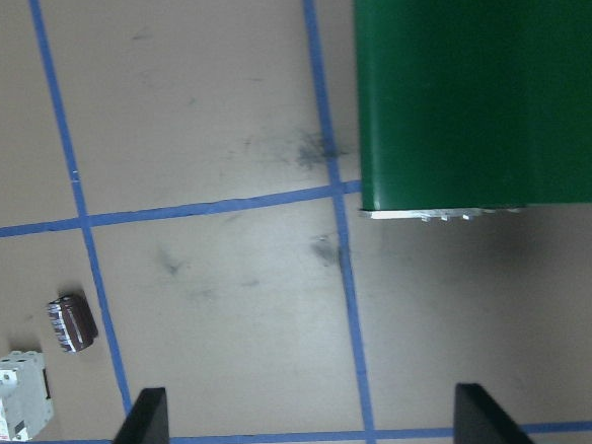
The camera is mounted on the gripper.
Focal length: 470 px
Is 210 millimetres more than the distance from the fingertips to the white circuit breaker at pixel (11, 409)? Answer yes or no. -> no
